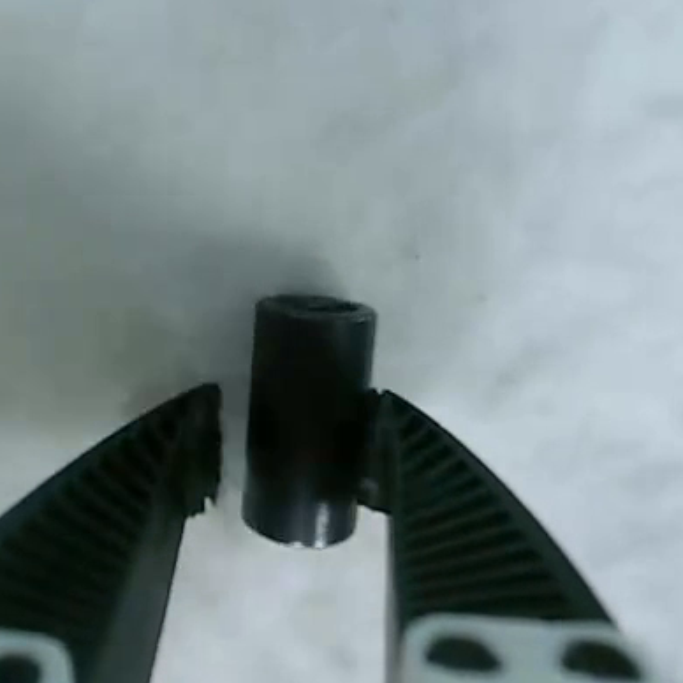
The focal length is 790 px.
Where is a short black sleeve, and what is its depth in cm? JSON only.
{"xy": [308, 405], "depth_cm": 11.8}
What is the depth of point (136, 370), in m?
0.14
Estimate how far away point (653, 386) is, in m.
0.16
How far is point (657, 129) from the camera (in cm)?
14.8
